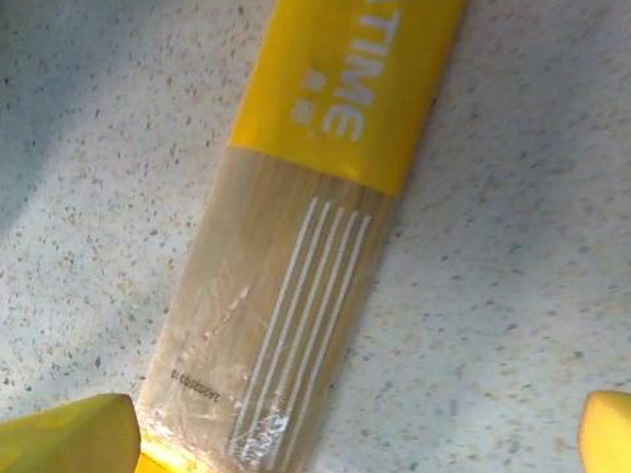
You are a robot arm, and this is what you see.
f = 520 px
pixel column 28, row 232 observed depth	0.30 m
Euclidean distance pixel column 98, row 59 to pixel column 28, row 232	0.10 m
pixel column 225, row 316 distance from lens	0.22 m
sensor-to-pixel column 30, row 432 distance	0.08 m
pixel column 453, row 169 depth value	0.21 m
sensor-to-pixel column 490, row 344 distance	0.20 m
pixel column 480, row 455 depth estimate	0.20 m
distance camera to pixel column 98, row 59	0.29 m
